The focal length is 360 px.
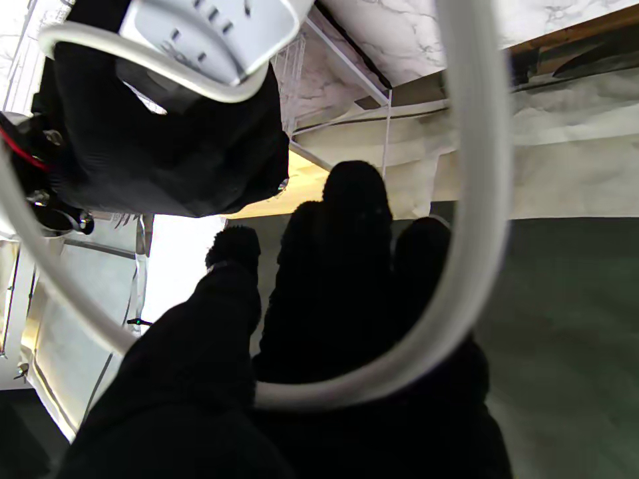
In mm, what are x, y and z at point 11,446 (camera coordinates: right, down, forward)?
(-3868, 2600, 3956)

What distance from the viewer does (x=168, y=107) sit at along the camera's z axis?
180 mm

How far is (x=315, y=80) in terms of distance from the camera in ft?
1.901

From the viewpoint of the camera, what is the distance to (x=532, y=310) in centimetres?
63.3

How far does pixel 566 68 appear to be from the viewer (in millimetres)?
745

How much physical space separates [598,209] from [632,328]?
0.623 ft

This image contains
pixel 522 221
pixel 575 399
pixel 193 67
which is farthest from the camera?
pixel 522 221

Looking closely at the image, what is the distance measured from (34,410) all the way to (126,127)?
6.049m

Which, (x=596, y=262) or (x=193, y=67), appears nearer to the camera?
(x=193, y=67)

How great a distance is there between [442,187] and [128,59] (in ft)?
2.426

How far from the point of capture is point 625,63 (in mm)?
689

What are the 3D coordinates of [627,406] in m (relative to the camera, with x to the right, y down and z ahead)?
(0.409, 0.226, 0.530)

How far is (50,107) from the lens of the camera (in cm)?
18.8

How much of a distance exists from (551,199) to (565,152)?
8.9 cm

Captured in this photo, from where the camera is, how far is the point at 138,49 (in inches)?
5.79

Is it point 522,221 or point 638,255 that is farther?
point 522,221

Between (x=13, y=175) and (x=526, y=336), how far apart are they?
2.273 ft

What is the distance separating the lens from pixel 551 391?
579mm

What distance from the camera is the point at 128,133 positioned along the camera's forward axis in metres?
0.162

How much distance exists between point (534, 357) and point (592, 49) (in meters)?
0.558

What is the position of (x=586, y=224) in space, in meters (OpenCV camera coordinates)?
(0.420, -0.022, 0.638)

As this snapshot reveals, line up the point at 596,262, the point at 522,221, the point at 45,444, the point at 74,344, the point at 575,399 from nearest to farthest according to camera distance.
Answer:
the point at 575,399 < the point at 596,262 < the point at 522,221 < the point at 74,344 < the point at 45,444

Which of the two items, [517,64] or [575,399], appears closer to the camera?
[575,399]
